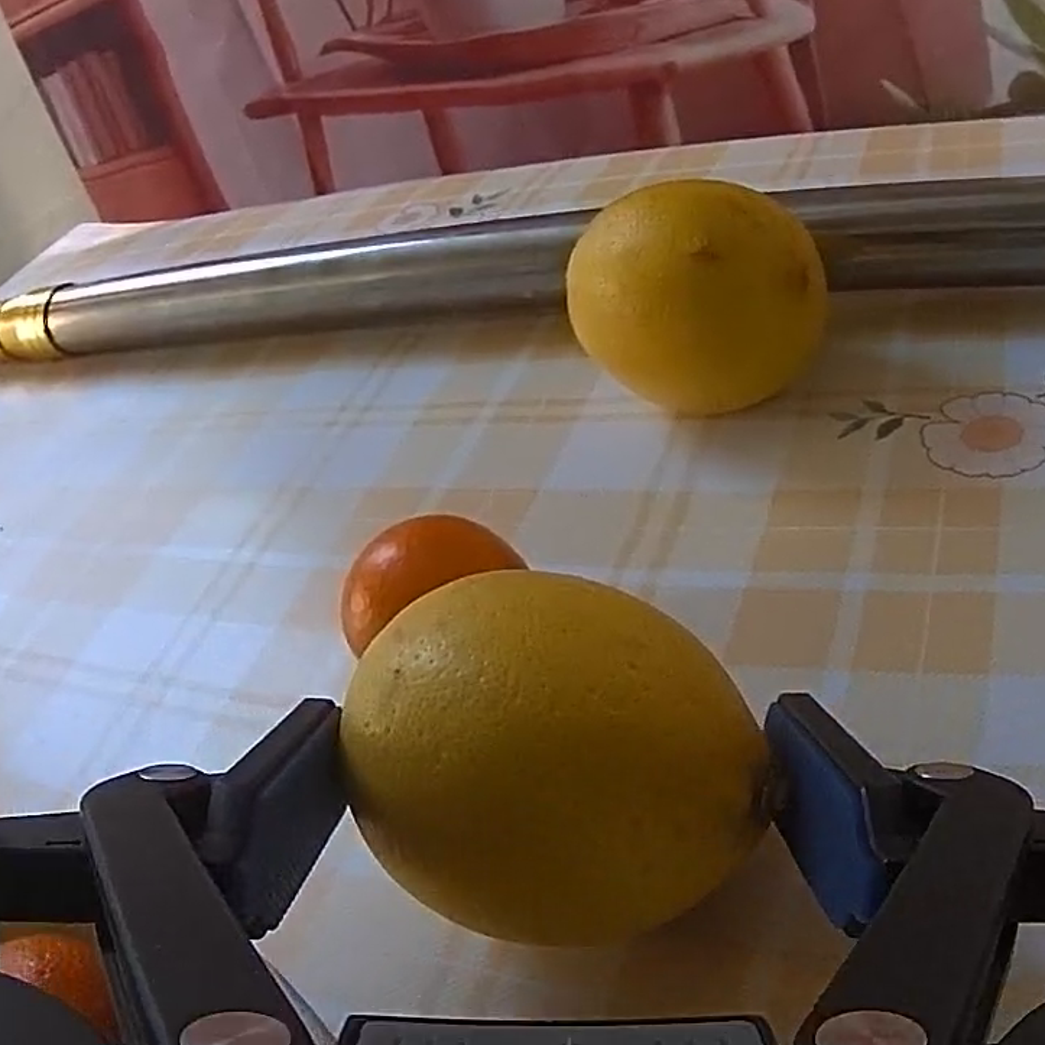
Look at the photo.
Width of the lemon seen at (x=552, y=760) please. -> 2.0 inches
